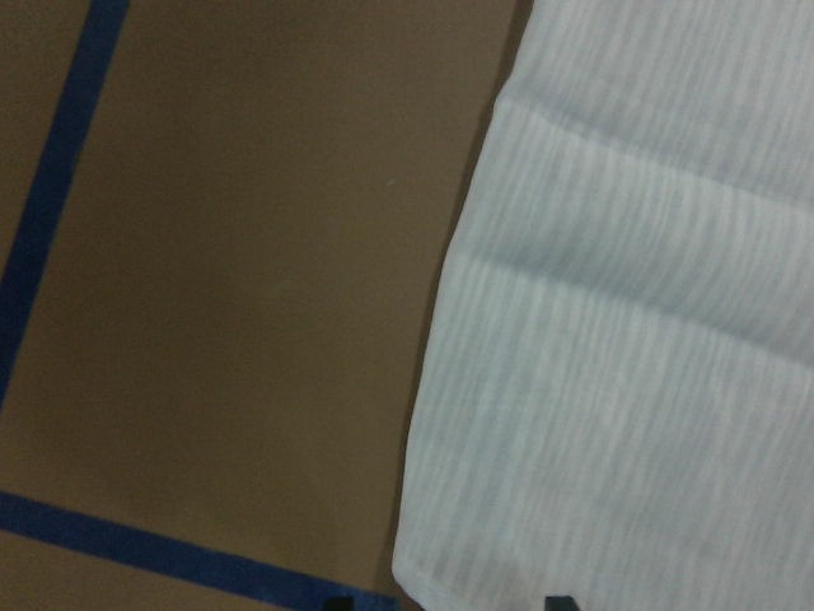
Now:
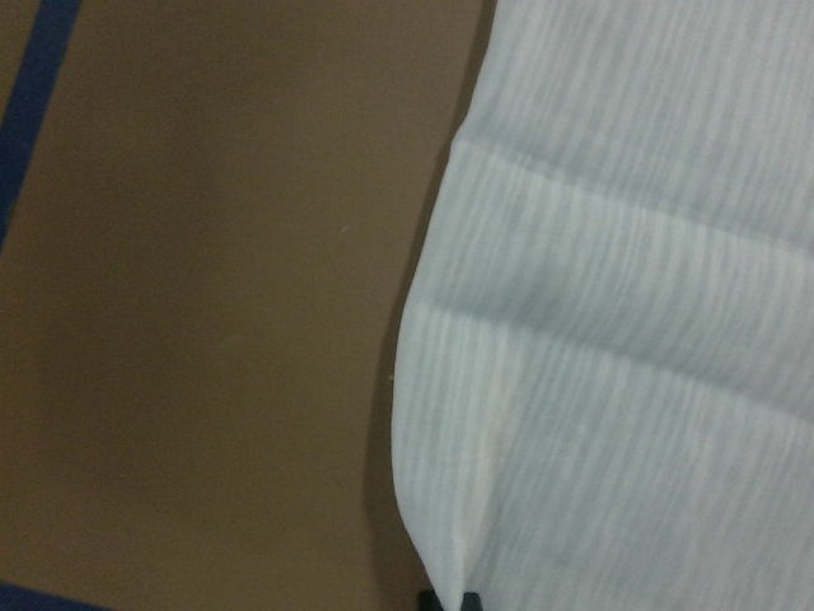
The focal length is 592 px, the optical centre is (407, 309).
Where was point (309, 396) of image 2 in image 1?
[357, 340]
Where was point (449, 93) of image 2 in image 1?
[492, 55]
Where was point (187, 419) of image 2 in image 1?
[242, 359]
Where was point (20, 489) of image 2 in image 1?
[83, 423]
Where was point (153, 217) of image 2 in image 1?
[210, 167]
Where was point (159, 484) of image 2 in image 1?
[215, 420]
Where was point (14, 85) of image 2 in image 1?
[78, 38]
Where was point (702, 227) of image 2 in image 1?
[729, 187]
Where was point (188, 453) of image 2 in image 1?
[243, 392]
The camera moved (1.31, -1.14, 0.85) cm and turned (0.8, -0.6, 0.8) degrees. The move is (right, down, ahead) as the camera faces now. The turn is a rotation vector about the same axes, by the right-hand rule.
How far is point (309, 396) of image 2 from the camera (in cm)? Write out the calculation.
In image 1: (357, 340)
Lens distortion: small
Without the rotation = (357, 340) rotated by (-0.8, 0.6, -0.8) degrees = (364, 349)
Disparity in x = 364 - 309 = 55 px
Pixels from centre = 364 - 407 = -43 px
Depth = (focal length * move right - pixels from centre * move ahead) / disparity = (592 * 1.31 - (-43) * 0.85) / 55 = (775.52 - (-36.55)) / 55 = 812.07 / 55 = 14.8 cm
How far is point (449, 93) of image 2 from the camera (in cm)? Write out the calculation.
In image 1: (492, 55)
Lens distortion: small
Without the rotation = (492, 55) rotated by (-0.8, 0.6, -0.8) degrees = (494, 63)
Disparity in x = 494 - 449 = 45 px
Pixels from centre = 494 - 407 = 87 px
Depth = (focal length * move right - pixels from centre * move ahead) / disparity = (592 * 1.31 - 87 * 0.85) / 45 = (775.52 - 73.95) / 45 = 701.57 / 45 = 15.6 cm
